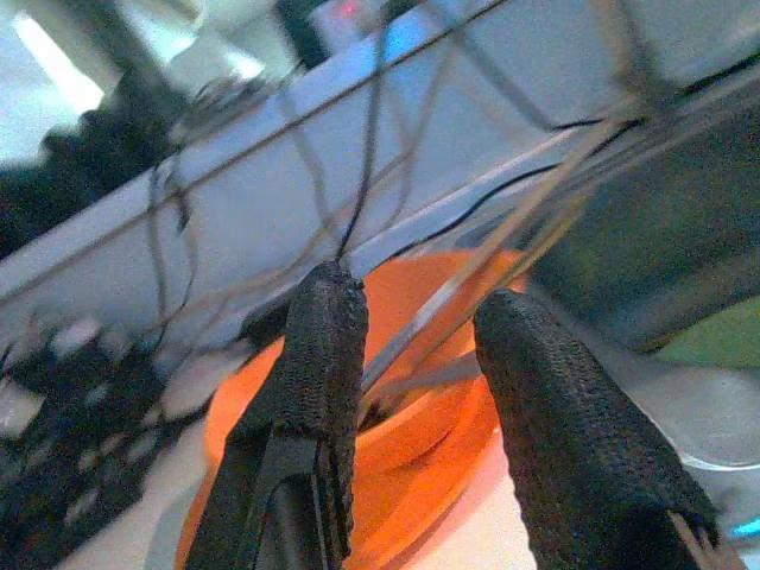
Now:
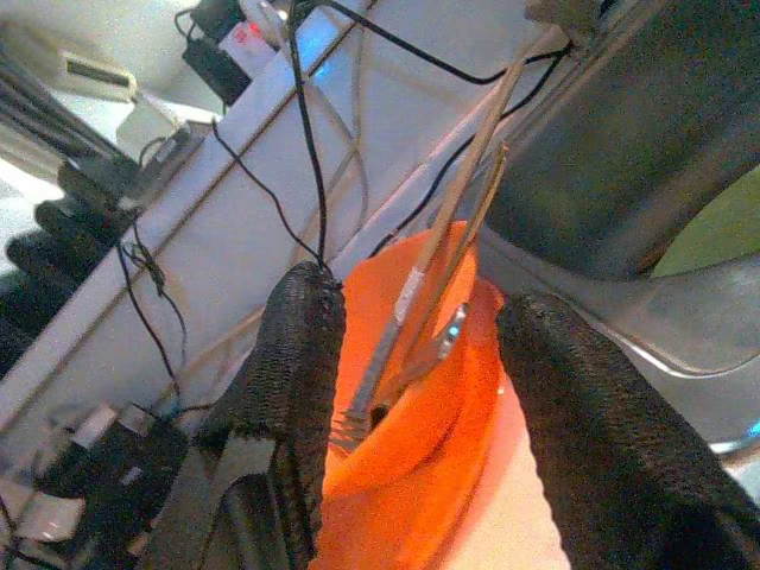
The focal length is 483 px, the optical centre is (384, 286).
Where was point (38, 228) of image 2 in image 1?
[79, 130]
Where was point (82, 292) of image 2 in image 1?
[103, 204]
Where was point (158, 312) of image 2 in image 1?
[170, 247]
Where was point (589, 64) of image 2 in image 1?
[656, 143]
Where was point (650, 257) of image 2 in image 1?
[656, 341]
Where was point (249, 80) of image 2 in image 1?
[331, 53]
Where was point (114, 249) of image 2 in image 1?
[147, 173]
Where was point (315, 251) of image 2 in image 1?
[339, 235]
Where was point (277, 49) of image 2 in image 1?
[367, 33]
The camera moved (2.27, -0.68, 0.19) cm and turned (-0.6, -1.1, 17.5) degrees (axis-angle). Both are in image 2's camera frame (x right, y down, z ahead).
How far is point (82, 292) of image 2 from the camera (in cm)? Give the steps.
In image 1: (103, 204)
Lens distortion: small
Without the rotation = (103, 204) rotated by (0.6, 1.1, -17.5) degrees = (103, 286)
Shift in x = 103 - 82 = 21 px
Pixels from centre = 103 - 384 = -281 px
Depth = (focal length * move right - pixels from centre * move ahead) / shift = (483 * 2.27 - (-281) * 0.19) / 21 = (1096.41 - (-53.39)) / 21 = 1149.8 / 21 = 54.8 cm
